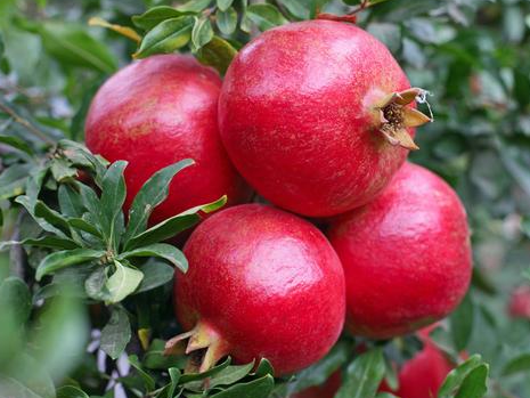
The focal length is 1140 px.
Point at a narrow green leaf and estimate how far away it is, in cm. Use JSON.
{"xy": [357, 388], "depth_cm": 61.0}
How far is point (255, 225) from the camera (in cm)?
53.7
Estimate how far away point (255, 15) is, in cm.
57.9
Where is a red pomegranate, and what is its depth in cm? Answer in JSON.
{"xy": [317, 115], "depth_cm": 52.1}
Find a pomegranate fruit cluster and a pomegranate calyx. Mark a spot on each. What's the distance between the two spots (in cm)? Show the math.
Pomegranate fruit cluster: at (301, 168), depth ≈ 53.1 cm
Pomegranate calyx: at (198, 347), depth ≈ 52.6 cm
Difference across the image ≈ 9.6 cm
Depth difference = 53.1 - 52.6 = 0.5 cm
Straight-line distance = √(difference across the image² + depth difference²) = √(9.6² + 0.5²) = 9.6 cm
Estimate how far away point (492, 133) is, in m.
0.799
